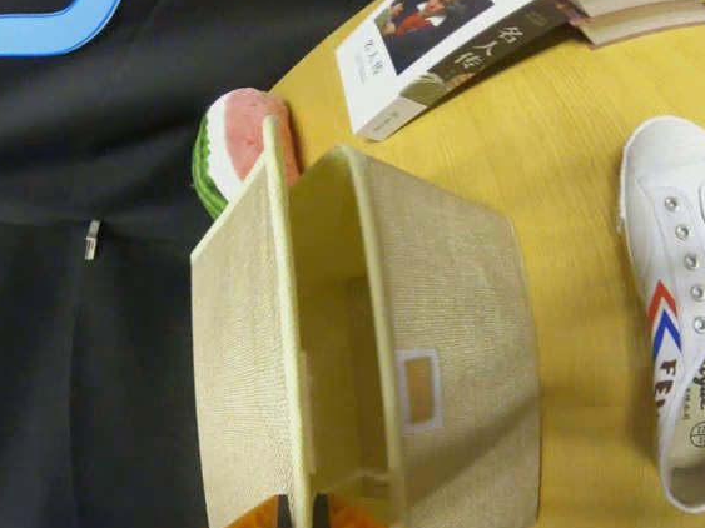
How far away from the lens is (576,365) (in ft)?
0.872

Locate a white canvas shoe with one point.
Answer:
(699, 304)

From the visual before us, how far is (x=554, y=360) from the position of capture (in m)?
0.280

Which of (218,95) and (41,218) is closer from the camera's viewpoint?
(218,95)

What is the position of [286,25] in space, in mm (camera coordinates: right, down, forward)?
(-97, -495, 607)

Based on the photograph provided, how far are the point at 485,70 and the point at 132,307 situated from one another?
0.952 metres

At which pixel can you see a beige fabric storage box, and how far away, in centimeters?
[465,390], 19.9 centimeters

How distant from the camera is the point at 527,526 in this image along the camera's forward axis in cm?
23.0

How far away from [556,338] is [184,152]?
86.4 centimetres

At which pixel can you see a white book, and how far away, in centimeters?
(438, 36), 31.9 centimeters

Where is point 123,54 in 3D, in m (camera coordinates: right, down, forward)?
(-0.385, -0.464, 0.568)

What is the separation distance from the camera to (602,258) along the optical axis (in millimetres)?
262

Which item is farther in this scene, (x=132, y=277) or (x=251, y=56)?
(x=132, y=277)

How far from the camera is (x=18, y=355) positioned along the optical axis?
700 mm

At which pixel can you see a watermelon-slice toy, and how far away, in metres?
(233,143), 0.492 metres

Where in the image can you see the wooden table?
(570, 165)

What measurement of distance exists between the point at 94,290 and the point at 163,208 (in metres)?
0.309

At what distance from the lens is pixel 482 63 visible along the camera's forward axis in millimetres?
313

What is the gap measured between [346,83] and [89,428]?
94.9 centimetres

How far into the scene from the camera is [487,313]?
0.239m

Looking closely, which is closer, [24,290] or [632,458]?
[632,458]

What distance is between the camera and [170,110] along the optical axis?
2.412 feet
